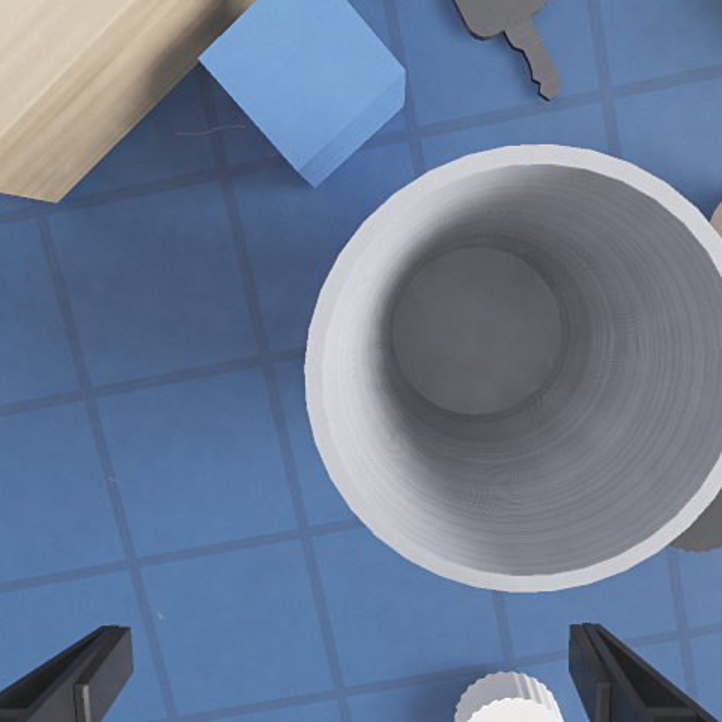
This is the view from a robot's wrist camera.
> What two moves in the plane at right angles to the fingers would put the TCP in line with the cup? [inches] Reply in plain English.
Move 1.8 inches to the right and 1.5 inches up.
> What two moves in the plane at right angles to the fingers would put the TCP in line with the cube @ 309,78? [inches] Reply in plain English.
Move 0.5 inches to the left and 4.3 inches up.
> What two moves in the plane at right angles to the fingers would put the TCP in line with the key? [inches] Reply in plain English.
Move 1.6 inches to the right and 5.1 inches up.
